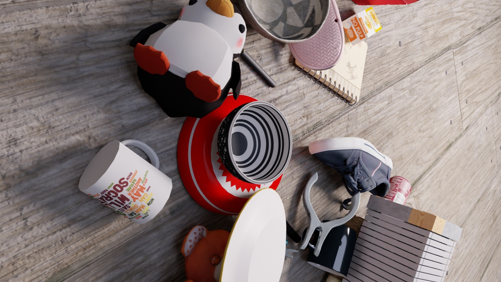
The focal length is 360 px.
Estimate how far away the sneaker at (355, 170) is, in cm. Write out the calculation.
Edges: (327, 138), (383, 196)
Real size parallel to the image plane ~ 17.8 cm
Apparent size = sqrt((383 - 327)**2 + (196 - 138)**2) = 81 px
Distance from the camera = focal length * real size / apparent size = 360 * 17.8 / 81 = 79.1 cm
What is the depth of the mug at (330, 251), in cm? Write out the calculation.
Edges: (344, 224), (329, 273)
Real size parallel to the image plane ~ 10.6 cm
Apparent size = sqrt((344 - 329)**2 + (273 - 224)**2) = 51 px
Distance from the camera = focal length * real size / apparent size = 360 * 10.6 / 51 = 74.8 cm
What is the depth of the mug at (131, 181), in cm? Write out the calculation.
Edges: (93, 156), (167, 200)
Real size parallel to the image plane ~ 11.5 cm
Apparent size = sqrt((167 - 93)**2 + (200 - 156)**2) = 86 px
Distance from the camera = focal length * real size / apparent size = 360 * 11.5 / 86 = 48.1 cm
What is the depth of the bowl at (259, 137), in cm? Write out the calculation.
Edges: (256, 101), (257, 184)
Real size parallel to the image plane ~ 12.5 cm
Apparent size = sqrt((257 - 256)**2 + (184 - 101)**2) = 83 px
Distance from the camera = focal length * real size / apparent size = 360 * 12.5 / 83 = 54.2 cm
